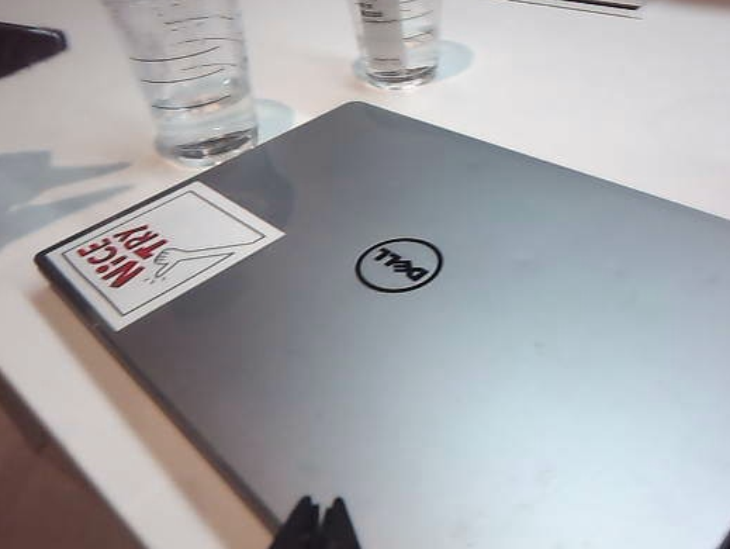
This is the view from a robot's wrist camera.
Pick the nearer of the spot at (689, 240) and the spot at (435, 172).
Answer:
The spot at (689, 240).
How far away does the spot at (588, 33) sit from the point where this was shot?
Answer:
54.9 centimetres.
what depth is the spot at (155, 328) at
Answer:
28.1 centimetres.
